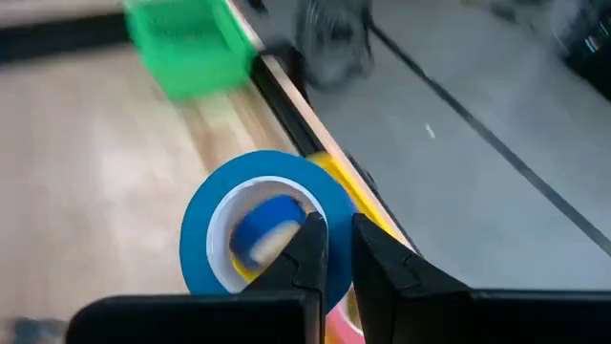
pixel (595, 73)/the blue tape at pixel (263, 229) farther from lens - Pixel (595, 73).
farther target (pixel (331, 120), pixel (196, 149)) - Pixel (331, 120).
pixel (332, 45) range from camera - 5 feet.
depth of pixel (155, 55) - 1 foot.
spatial distance the blue tape at pixel (263, 229) to pixel (332, 45) - 5 feet.
